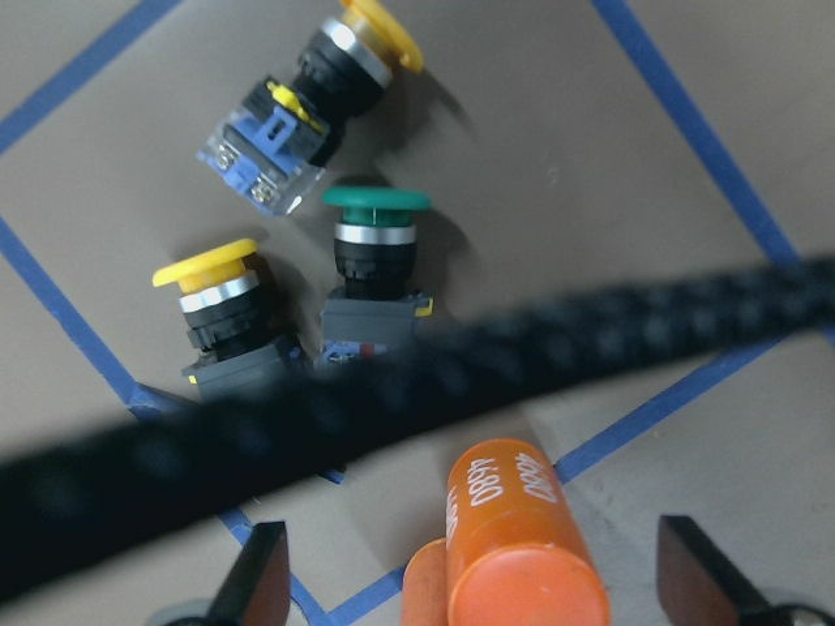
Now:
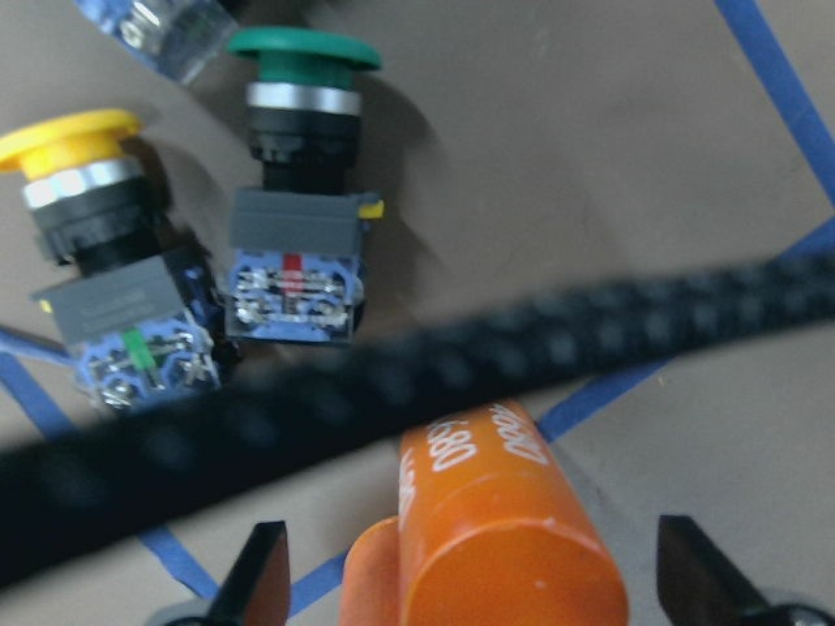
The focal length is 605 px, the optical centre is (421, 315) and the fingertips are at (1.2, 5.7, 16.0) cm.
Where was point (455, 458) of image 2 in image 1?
[487, 496]
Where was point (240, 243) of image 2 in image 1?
[330, 336]
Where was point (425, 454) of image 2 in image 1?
[466, 492]
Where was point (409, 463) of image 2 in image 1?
[453, 498]
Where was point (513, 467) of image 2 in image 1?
[530, 504]
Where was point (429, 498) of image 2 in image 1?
[468, 526]
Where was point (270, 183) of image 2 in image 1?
[351, 292]
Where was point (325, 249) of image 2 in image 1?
[391, 340]
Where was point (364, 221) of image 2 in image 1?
[419, 318]
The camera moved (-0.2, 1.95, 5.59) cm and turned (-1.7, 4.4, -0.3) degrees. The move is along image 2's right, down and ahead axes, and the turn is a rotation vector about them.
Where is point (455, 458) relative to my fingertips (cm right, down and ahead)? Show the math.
In image 1: (487, 496)
Lens distortion: small
Corrected for the turn = (487, 496) rotated by (1.7, -4.4, 0.3) degrees = (439, 476)
Shift in y = 476 - 458 = 18 px
Pixels from centre = 476 - 315 = 161 px
Depth = (focal length * move down - pixels from centre * move ahead) / shift = (605 * 1.95 - 161 * 5.59) / 18 = (1179.75 - 899.99) / 18 = 279.76 / 18 = 15.5 cm
Right of the camera = (x - centre x) * depth / focal length = (455 - 421) * 15.5 / 605 = 0.9 cm
Down from the camera = (y - centre y) * depth / focal length = (458 - 315) * 15.5 / 605 = 3.7 cm
Offset = (right, down, depth) - fingertips = (0.9, 3.7, 15.5) - (1.2, 5.7, 16.0) = (-0.3, -2.0, -0.5) cm
Between the fingers? no
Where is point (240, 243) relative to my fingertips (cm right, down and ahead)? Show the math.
In image 1: (330, 336)
Lens distortion: small
Corrected for the turn = (330, 336) rotated by (1.7, -4.4, 0.3) degrees = (282, 318)
Shift in y = 318 - 243 = 75 px
Pixels from centre = 318 - 315 = 3 px
Depth = (focal length * move down - pixels from centre * move ahead) / shift = (605 * 1.95 - 3 * 5.59) / 75 = (1179.75 - 16.77) / 75 = 1162.98 / 75 = 15.5 cm
Right of the camera = (x - centre x) * depth / focal length = (240 - 421) * 15.5 / 605 = -4.6 cm
Down from the camera = (y - centre y) * depth / focal length = (243 - 315) * 15.5 / 605 = -1.8 cm
Offset = (right, down, depth) - fingertips = (-4.6, -1.8, 15.5) - (1.2, 5.7, 16.0) = (-5.8, -7.5, -0.5) cm
Between the fingers? no
